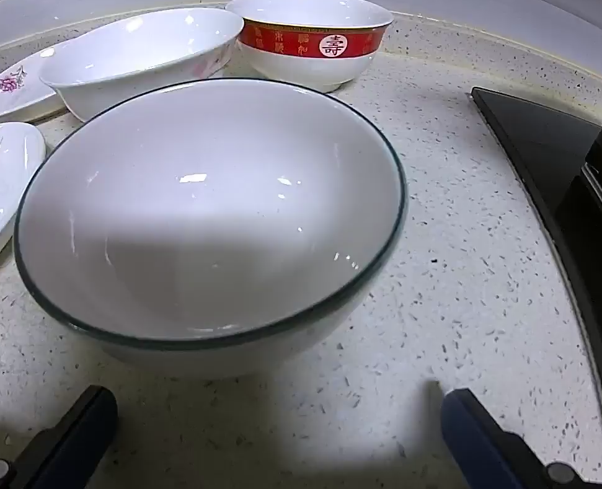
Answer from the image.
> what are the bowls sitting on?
a speckled countertop
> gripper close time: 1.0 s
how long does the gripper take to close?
1.0 s
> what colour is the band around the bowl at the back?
The band is red with gold markings.
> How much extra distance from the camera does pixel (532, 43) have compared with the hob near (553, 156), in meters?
0.079 m
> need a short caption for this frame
Gripper approaching bowls in a kitchen
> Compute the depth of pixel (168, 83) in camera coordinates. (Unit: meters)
0.152 m
